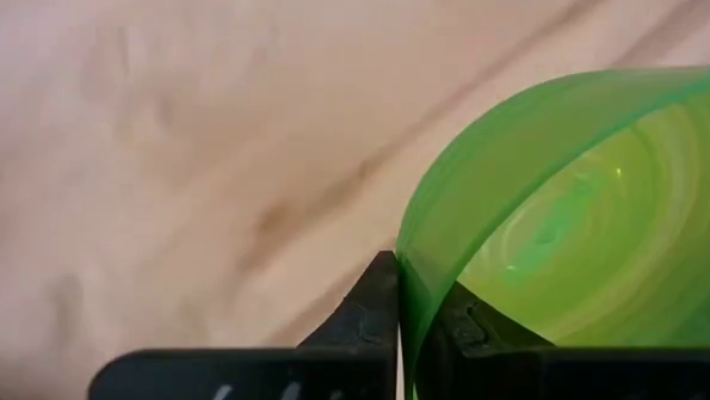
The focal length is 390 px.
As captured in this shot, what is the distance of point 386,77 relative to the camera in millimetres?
208

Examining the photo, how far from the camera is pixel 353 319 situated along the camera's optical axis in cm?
6.7

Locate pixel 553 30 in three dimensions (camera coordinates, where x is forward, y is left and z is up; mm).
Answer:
(236, -123, 105)

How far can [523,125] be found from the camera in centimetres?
8.5

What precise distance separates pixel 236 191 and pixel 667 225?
0.580 ft

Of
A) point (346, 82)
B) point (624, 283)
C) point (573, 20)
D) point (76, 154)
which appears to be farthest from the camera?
point (573, 20)

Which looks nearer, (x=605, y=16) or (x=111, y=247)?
(x=111, y=247)

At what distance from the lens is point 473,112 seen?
228 millimetres

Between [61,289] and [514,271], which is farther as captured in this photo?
[61,289]

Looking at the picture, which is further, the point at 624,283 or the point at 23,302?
the point at 23,302

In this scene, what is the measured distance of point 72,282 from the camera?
178 mm

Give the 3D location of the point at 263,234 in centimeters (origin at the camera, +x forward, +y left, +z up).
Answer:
(20.2, 4.8, -1.8)

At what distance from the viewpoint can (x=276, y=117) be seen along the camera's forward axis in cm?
19.4

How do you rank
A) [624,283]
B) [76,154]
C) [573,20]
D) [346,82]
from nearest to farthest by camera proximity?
[624,283] → [76,154] → [346,82] → [573,20]

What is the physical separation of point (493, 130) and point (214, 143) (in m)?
0.14

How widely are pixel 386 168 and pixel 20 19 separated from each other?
6.71 inches

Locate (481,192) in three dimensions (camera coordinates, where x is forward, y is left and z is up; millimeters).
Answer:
(79, -26, 1)

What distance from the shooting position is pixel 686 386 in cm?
3.5

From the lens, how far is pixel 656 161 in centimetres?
11.6

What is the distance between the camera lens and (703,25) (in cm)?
27.7

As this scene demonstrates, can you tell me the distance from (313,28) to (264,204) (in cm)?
9.1

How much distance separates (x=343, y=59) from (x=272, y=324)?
14.6 cm

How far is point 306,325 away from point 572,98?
0.591 feet
